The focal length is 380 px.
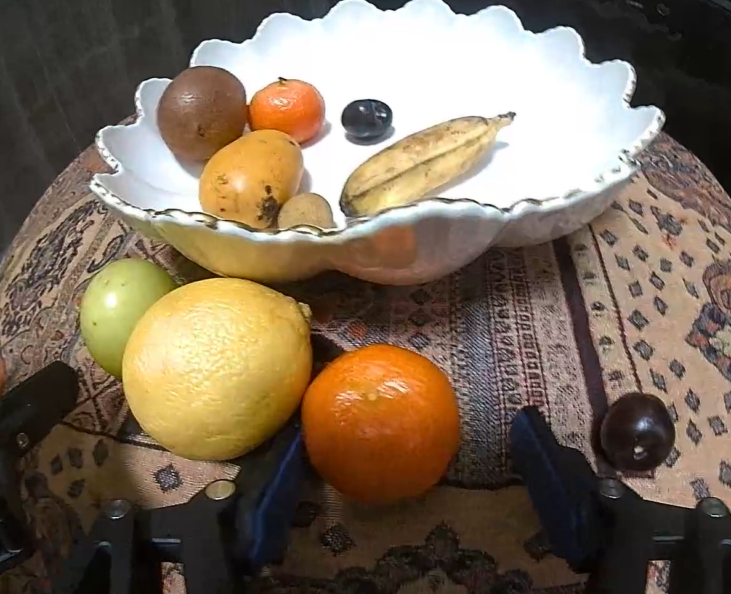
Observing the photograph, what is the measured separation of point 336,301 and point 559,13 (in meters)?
0.373

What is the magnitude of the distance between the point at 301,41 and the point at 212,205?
188mm

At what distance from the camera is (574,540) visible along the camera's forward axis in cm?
5.5

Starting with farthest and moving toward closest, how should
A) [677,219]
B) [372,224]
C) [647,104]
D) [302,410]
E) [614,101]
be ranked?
[647,104] > [677,219] > [614,101] > [302,410] > [372,224]

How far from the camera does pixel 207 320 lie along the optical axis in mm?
93

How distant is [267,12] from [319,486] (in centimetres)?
59.3

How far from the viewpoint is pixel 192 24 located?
1.204 ft

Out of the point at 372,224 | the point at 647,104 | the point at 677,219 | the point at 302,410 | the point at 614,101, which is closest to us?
the point at 372,224

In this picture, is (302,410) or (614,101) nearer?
(302,410)

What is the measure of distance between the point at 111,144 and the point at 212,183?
0.231 feet

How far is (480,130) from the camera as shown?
167 millimetres

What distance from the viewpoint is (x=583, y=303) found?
5.49 inches

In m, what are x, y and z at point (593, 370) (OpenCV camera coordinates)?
(0.084, 0.027, 0.121)

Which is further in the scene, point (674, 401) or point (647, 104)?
point (647, 104)

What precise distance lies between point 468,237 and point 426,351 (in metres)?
0.057

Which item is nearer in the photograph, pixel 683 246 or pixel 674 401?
pixel 674 401

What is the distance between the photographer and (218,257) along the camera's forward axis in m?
0.103

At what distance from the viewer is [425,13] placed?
237 mm

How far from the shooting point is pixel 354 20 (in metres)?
0.247

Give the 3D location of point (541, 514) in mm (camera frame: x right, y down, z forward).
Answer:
(41, 53, 74)

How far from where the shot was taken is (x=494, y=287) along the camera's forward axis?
15.0 cm

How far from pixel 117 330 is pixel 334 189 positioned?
120 mm

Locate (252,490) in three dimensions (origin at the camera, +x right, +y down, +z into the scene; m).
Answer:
(-0.027, 0.043, 0.075)
